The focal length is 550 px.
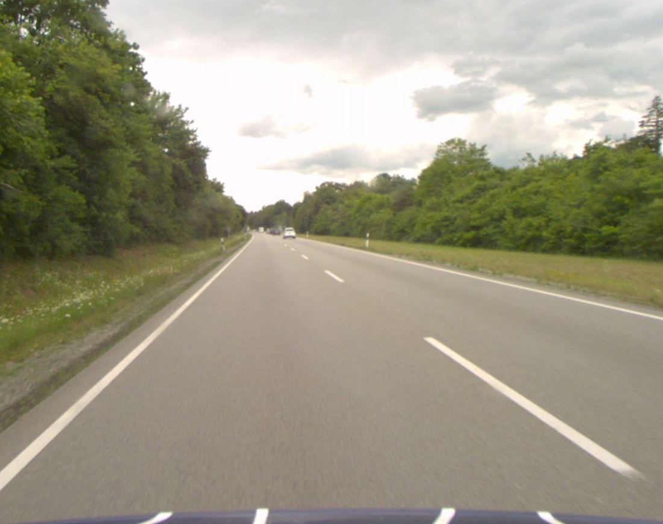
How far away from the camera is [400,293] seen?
13.8 metres

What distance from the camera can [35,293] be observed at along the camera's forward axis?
13989 millimetres

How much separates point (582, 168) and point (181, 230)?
97.1ft

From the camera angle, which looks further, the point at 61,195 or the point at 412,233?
the point at 412,233

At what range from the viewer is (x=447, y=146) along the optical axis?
71.1 m

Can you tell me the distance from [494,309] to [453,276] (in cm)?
686

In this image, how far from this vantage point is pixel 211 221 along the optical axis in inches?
2305

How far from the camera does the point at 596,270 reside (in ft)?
73.8

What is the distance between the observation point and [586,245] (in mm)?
32317

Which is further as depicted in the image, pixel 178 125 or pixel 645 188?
pixel 178 125

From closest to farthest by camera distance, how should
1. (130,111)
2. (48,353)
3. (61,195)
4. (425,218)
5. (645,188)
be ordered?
(48,353)
(61,195)
(130,111)
(645,188)
(425,218)

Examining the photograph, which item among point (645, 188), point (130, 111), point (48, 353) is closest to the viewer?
point (48, 353)

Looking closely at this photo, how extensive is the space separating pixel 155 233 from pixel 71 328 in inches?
1042

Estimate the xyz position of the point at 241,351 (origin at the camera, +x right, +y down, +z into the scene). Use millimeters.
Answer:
(-1294, 1214, 7499)

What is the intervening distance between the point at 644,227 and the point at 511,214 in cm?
1374

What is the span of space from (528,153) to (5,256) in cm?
4596

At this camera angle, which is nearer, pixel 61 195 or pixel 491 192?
pixel 61 195

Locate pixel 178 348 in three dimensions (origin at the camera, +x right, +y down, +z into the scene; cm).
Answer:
(-224, 123, 768)

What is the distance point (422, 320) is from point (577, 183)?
107 ft

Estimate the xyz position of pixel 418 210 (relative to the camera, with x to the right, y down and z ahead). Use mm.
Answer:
(10339, -6593, 70697)

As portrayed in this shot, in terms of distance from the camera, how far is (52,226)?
17.0 metres

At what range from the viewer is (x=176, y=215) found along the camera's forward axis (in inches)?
1611

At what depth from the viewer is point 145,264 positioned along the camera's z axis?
1036 inches
